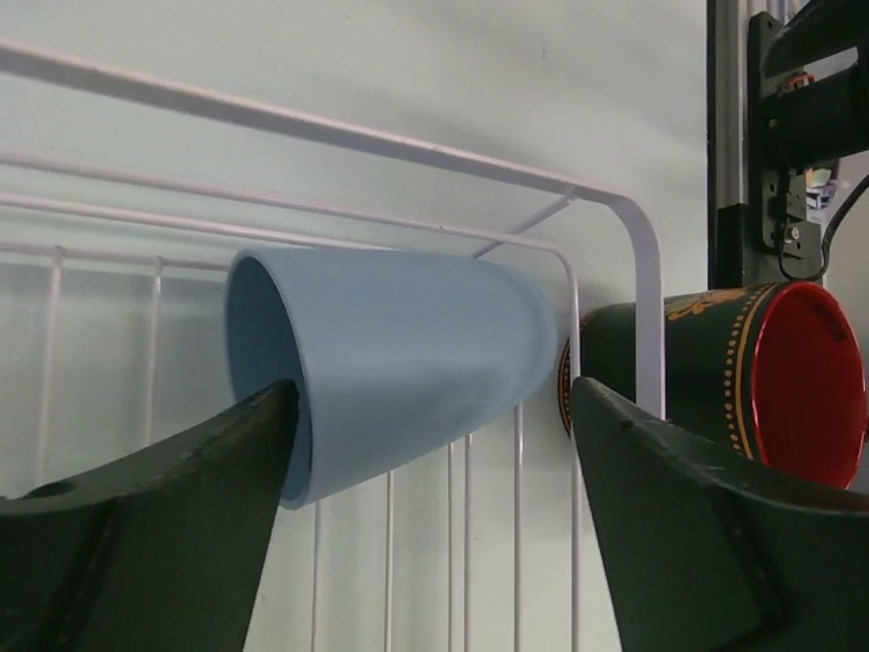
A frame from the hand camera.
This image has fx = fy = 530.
If I poke the right side of the mug @ [737, 379], as seen in the image, does it move closer to the light-blue cup @ [405, 349]? Format: JSON
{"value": "yes"}
From the camera's view, a person staring at the mug @ [737, 379] hears 'look at the light-blue cup @ [405, 349]'. Which way do they turn, right or left? Format: JSON
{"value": "left"}
To get the rack @ [29, 61] out of the picture by the longest sideways route, do I slide it right or left? Format: JSON
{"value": "right"}
With x increasing rightward, is the step dx from the rack @ [29, 61] to the image centre positive? Format: JSON
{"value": "yes"}
